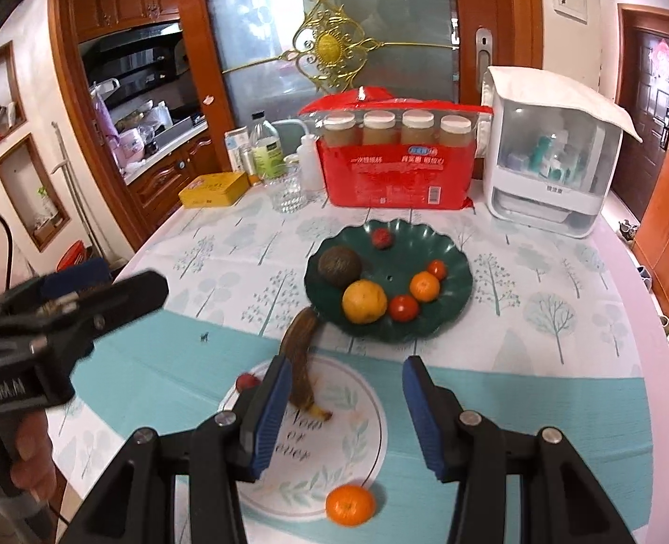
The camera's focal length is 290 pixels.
Query: Report the depth value at the point at (300, 197). In inches, please. A rough figure will do.
Result: 24 inches
Query: Report the depth value at the point at (313, 456). In inches, please. A rough figure will do.
Result: 10 inches
Query: Report the depth value at the green plate @ (459, 293). In inches, please. A rough figure will do.
Result: 14 inches
Query: Report the depth value at the point at (480, 410). In inches, please. A rough figure will do.
Result: 10 inches
Query: Report the depth value at the point at (318, 235). In inches, please. A rough figure will do.
Result: 21 inches
Query: Report the depth value at the point at (267, 499). In inches, please. A rough figure will do.
Result: 9 inches
Query: Give me the depth of the point at (535, 95). In inches, please. A rough figure will do.
Result: 12 inches
